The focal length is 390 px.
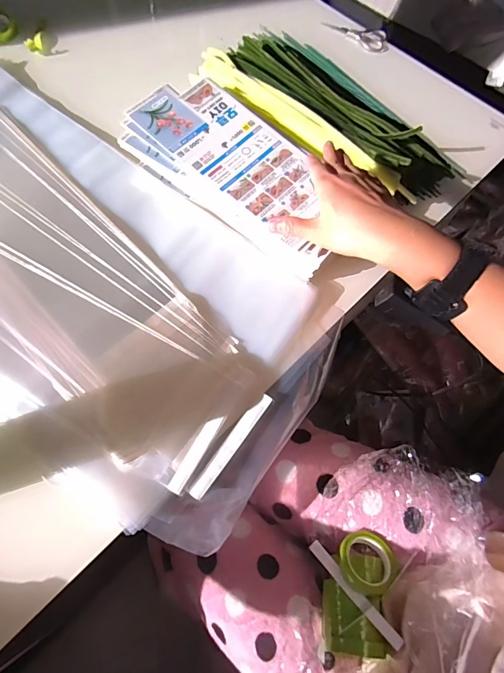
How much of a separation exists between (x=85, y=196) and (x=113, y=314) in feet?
0.56

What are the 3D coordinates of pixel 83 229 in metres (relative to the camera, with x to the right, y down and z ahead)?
(-0.198, -0.125, 0.460)

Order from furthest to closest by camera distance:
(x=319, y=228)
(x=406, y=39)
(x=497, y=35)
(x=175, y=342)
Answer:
(x=406, y=39)
(x=497, y=35)
(x=175, y=342)
(x=319, y=228)

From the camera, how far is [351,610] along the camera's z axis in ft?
1.34

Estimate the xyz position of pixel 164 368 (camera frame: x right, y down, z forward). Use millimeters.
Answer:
(-89, 33, 400)

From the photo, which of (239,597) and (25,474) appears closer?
(25,474)

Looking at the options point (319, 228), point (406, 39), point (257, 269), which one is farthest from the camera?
point (406, 39)

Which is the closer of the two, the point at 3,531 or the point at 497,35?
the point at 3,531

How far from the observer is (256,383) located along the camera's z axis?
407mm

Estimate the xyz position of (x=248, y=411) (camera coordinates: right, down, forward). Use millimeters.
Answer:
(-4, 75, 394)

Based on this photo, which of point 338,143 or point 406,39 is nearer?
point 338,143

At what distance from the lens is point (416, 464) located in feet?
1.49

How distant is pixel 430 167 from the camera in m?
0.54

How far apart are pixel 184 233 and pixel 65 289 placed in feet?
0.49

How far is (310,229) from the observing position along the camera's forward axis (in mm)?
362

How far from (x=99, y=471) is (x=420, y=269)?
0.33 metres

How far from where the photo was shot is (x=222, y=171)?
1.485 feet

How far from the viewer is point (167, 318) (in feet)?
1.36

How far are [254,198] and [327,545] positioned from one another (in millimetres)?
408

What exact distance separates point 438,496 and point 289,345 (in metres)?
0.24

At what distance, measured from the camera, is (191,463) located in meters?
0.38

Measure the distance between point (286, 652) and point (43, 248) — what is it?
1.674ft

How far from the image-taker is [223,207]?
45.5cm
